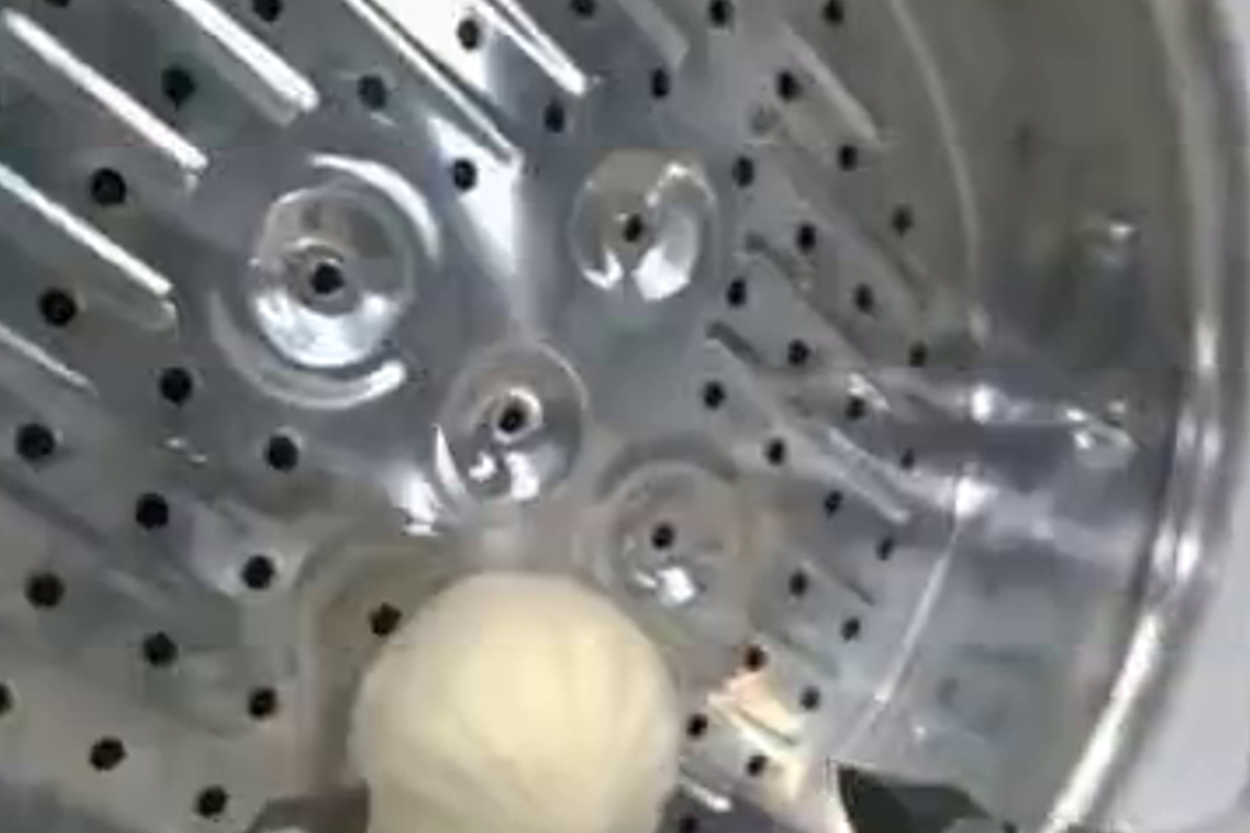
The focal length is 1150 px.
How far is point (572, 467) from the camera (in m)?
0.260
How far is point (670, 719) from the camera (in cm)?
24.5
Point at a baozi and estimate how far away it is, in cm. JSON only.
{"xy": [505, 733], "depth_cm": 22.3}
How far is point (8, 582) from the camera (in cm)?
21.1
